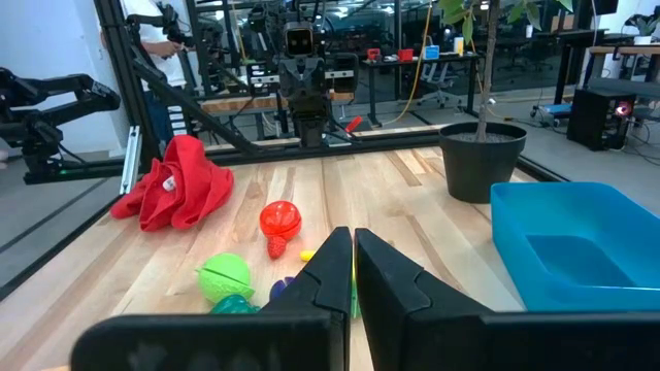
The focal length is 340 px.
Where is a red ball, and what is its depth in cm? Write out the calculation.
Pixel: (281, 220)
Edge pixels: (260, 220), (300, 220)
Size in the image = 300 - 260 = 40 px
True size ≈ 5.1 cm
Distance from the camera = focal length · true size / size in the image = 340 · 5.1 / 40 = 43.3 cm
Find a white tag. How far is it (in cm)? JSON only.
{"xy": [168, 184], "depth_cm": 49.1}
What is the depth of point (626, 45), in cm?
273.5
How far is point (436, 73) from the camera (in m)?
4.394
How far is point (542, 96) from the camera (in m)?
4.457
